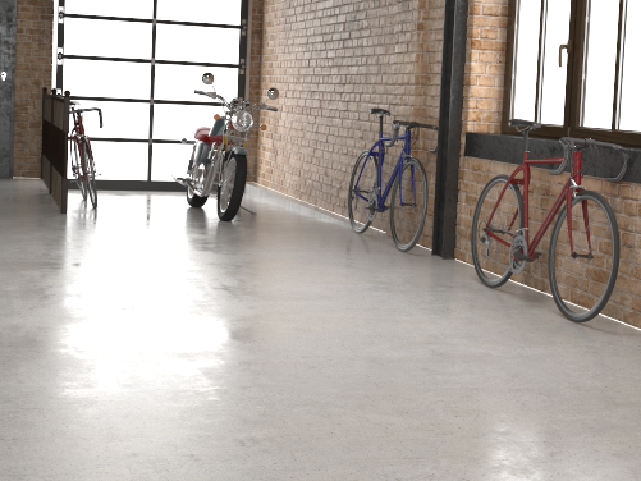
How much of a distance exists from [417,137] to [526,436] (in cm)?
512

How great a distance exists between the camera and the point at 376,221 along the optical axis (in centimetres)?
970

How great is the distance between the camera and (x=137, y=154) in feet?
44.9

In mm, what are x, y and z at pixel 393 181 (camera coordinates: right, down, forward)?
(563, -459, 8704)

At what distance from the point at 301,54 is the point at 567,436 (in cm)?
867

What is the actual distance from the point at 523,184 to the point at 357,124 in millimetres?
3813

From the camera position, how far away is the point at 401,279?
279 inches

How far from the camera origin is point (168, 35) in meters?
13.6

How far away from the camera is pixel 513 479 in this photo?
3.43 meters

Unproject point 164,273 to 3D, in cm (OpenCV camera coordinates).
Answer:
(-95, 20, 698)

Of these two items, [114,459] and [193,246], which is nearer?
[114,459]

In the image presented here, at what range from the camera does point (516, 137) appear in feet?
23.5

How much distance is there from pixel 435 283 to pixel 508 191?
80cm

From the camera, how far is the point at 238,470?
3435 mm

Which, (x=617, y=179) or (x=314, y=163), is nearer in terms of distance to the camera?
(x=617, y=179)

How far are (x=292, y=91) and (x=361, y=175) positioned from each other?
2.61 metres

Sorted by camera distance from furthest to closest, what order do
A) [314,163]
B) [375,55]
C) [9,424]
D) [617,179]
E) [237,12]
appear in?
1. [237,12]
2. [314,163]
3. [375,55]
4. [617,179]
5. [9,424]

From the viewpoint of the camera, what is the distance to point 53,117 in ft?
37.8

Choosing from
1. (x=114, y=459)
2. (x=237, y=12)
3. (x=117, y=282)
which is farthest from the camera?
(x=237, y=12)

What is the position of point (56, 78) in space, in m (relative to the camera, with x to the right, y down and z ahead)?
(-3.05, -1.89, 13.29)

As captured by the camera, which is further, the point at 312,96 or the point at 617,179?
the point at 312,96

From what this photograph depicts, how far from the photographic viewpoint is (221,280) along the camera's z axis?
6783 mm

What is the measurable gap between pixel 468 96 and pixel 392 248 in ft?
4.45
